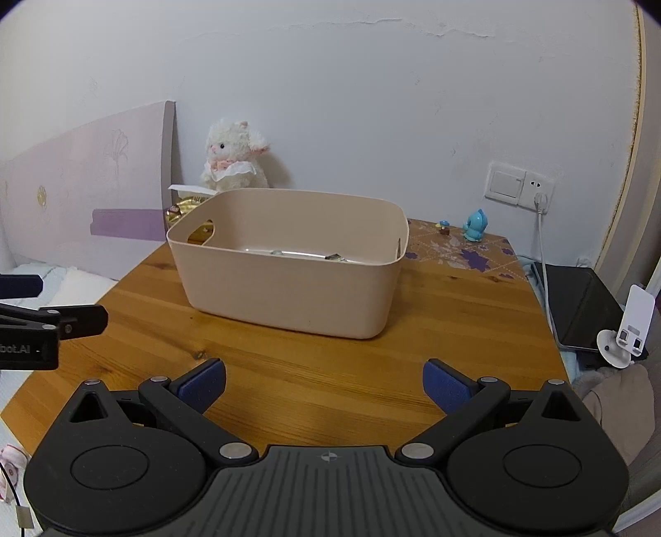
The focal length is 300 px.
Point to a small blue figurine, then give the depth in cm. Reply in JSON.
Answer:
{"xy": [474, 225], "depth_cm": 60.3}

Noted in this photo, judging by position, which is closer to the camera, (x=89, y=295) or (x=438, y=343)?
(x=438, y=343)

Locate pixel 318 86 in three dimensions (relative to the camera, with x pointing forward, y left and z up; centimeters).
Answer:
(57.5, 1.8, 44.7)

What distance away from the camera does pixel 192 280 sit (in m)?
0.37

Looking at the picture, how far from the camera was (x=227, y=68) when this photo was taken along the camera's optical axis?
577 millimetres

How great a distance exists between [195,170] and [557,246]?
3.247 ft

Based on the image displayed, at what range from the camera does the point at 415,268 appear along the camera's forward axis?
529 millimetres

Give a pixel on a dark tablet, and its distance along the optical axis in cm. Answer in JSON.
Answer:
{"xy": [578, 305], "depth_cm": 51.4}

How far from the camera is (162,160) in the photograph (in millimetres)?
678

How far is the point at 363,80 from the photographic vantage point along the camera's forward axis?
54.6cm

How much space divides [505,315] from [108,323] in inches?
24.27

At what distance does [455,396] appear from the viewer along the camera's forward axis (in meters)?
0.10

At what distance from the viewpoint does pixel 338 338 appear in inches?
15.26

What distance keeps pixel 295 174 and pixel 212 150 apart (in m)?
0.21

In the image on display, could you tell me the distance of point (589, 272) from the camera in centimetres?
62.5

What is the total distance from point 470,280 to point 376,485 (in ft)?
1.71

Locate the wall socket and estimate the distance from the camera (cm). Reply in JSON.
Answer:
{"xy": [534, 188], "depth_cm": 57.5}

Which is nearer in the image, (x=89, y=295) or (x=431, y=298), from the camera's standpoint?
(x=431, y=298)

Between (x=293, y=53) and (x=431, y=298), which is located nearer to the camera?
(x=431, y=298)

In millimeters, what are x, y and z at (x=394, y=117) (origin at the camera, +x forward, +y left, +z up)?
(582, -145, 371)
